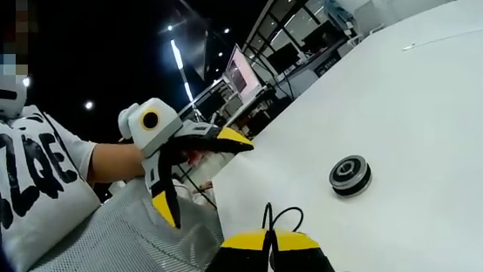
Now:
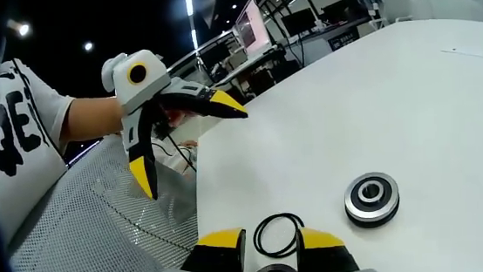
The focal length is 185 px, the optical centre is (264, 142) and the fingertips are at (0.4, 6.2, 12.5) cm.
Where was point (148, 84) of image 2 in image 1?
[162, 128]
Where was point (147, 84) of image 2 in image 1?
[161, 128]
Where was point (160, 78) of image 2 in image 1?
[172, 122]
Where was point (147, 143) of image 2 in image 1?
[168, 180]
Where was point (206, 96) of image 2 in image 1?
[214, 134]
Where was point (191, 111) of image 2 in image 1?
[204, 150]
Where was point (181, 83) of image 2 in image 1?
[192, 125]
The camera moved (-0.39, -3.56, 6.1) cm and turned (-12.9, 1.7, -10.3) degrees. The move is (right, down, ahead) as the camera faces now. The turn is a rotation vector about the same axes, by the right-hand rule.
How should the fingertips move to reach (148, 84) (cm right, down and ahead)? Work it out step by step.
Same point in image 1: (162, 128)
Lens distortion: too large to triangulate
Estimated depth ~ 19.2 cm
Right of the camera ~ -14.7 cm
Down from the camera ~ -7.4 cm
Offset = (right, down, depth) - fingertips = (-14.7, -7.4, 19.2) - (0.4, 6.2, 12.5) = (-15.1, -13.6, 6.7) cm
Between the fingers? no
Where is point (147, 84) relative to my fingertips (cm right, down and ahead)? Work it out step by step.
Same point in image 1: (161, 128)
Lens distortion: too large to triangulate
Estimated depth ~ 19.1 cm
Right of the camera ~ -14.8 cm
Down from the camera ~ -7.4 cm
Offset = (right, down, depth) - fingertips = (-14.8, -7.4, 19.1) - (0.4, 6.2, 12.5) = (-15.2, -13.6, 6.6) cm
Between the fingers? no
